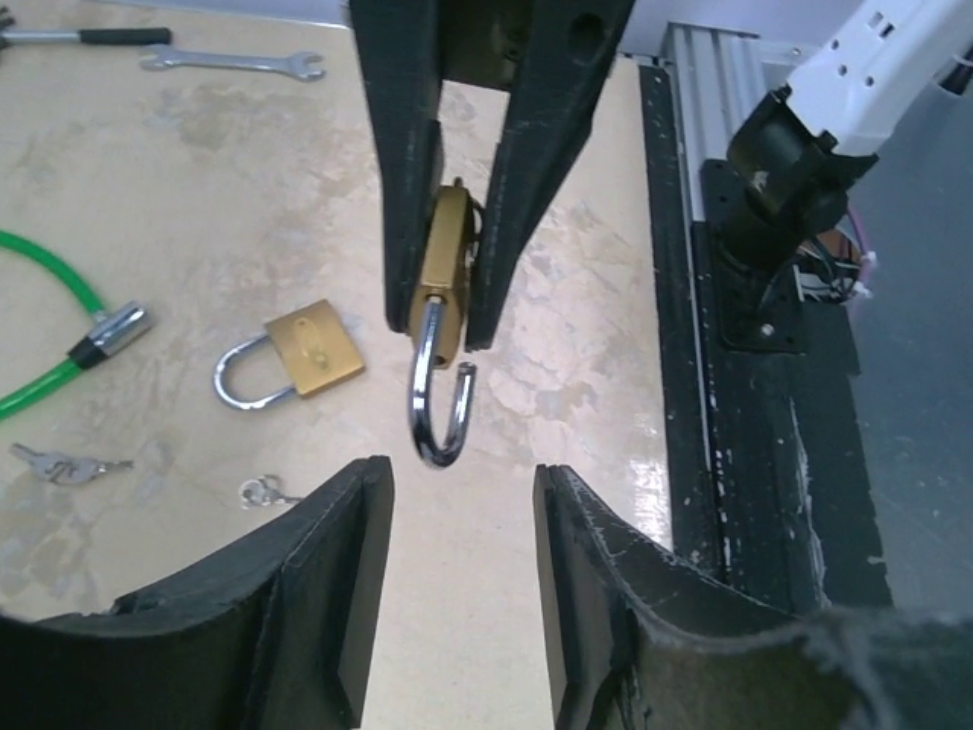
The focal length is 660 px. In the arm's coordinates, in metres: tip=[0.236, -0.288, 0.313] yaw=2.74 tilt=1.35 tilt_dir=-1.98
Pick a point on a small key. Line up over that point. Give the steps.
Small key: at (49, 464)
Spot straight below the gripper: (461, 643)
Gap right in the picture ≈ -0.279 m
Gap up in the picture ≈ 0.104 m
Picture right, in the arm's axes = (cos(yaw), sin(yaw)) = (cos(2.74), sin(2.74)) = (-0.920, 0.391)
Picture up, in the arm's axes = (-sin(yaw), cos(yaw)) = (-0.391, -0.920)
Move = gap right × picture right + gap up × picture up = -0.279 × (-0.920, 0.391) + 0.104 × (-0.391, -0.920) = (0.216, -0.205) m
Goal = tip + move = (0.236, -0.288) + (0.216, -0.205) = (0.452, -0.493) m
Distance to move = √(0.216² + (-0.205)²) = 0.298 m
Already lined up (within 0.02 m)? 0.298 ≥ 0.02, so no
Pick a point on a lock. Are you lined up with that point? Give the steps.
Lock: at (309, 338)
Spot straight below the gripper: (461, 643)
Gap right in the picture ≈ -0.117 m
Gap up in the picture ≈ 0.202 m
Picture right, in the arm's axes = (cos(yaw), sin(yaw)) = (cos(2.74), sin(2.74)) = (-0.920, 0.391)
Picture up, in the arm's axes = (-sin(yaw), cos(yaw)) = (-0.391, -0.920)
Move = gap right × picture right + gap up × picture up = -0.117 × (-0.920, 0.391) + 0.202 × (-0.391, -0.920) = (0.029, -0.232) m
Goal = tip + move = (0.236, -0.288) + (0.029, -0.232) = (0.265, -0.520) m
Distance to move = √(0.029² + (-0.232)²) = 0.234 m
Lined up (within 0.02 m)? 0.234 ≥ 0.02, so no
